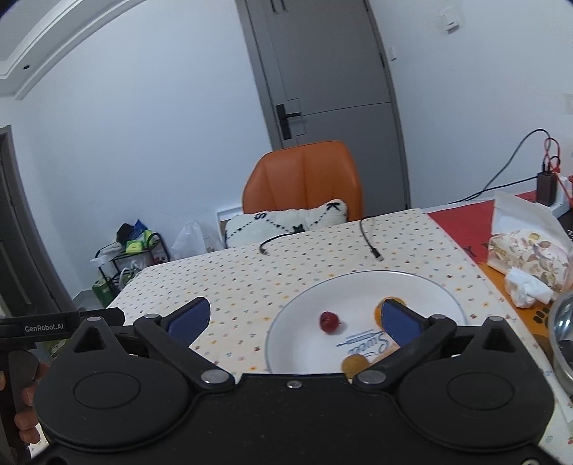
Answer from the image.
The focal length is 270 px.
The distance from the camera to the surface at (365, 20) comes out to 1.34 m.
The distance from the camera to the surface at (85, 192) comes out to 1.76 m.
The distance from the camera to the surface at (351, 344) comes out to 0.28 m.
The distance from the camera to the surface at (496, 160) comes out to 0.77 m.
